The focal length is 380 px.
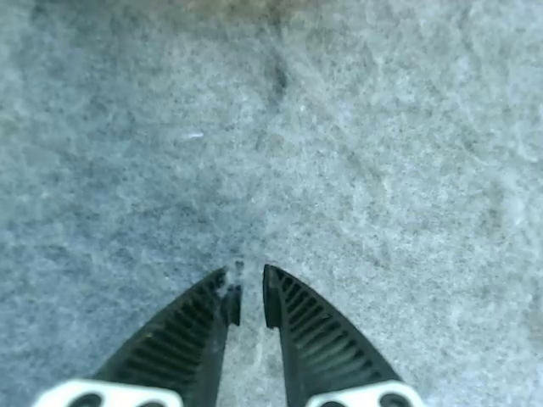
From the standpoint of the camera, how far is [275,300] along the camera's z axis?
4.19 inches

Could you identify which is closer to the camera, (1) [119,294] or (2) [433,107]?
(1) [119,294]

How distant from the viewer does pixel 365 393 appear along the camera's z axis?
7.5 centimetres

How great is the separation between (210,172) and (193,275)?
0.04 metres

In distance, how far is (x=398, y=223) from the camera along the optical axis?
5.46 inches

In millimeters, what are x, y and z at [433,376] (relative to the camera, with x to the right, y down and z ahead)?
(53, 61, 135)

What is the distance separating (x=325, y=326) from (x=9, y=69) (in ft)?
0.43

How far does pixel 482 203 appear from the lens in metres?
0.14

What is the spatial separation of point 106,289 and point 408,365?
10.5 cm

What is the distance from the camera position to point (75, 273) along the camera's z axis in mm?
123

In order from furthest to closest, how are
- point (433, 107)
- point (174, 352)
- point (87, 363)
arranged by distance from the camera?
point (433, 107)
point (87, 363)
point (174, 352)

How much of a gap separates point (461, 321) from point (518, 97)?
0.09 m

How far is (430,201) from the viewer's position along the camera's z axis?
0.14 metres

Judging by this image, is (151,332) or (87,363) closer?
(151,332)

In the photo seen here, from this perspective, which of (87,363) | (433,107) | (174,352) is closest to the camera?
(174,352)

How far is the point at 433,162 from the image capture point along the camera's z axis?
14.3cm

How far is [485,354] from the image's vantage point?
0.14 metres

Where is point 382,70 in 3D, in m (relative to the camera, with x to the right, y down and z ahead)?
(0.038, -0.050, 0.144)

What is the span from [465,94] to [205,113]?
0.10m

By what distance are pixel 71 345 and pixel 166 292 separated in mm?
32

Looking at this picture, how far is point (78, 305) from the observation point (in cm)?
12.2

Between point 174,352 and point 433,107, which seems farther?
point 433,107

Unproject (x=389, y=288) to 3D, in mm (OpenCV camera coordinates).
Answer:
(38, 30, 136)
